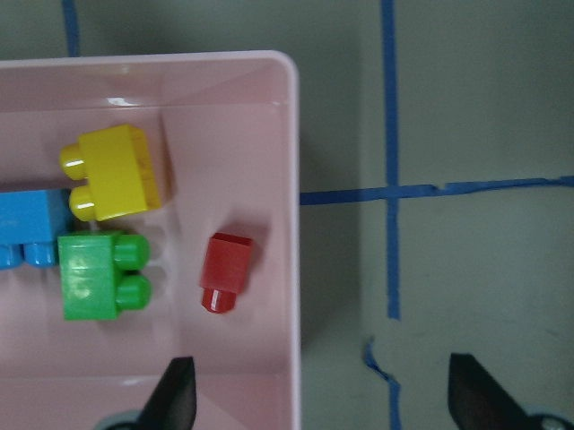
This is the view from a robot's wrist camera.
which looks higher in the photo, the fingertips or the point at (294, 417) the fingertips
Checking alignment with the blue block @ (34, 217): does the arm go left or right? left
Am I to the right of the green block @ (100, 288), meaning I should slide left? yes
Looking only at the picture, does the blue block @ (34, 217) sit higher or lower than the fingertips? higher
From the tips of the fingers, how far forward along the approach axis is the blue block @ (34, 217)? ~5.6 in
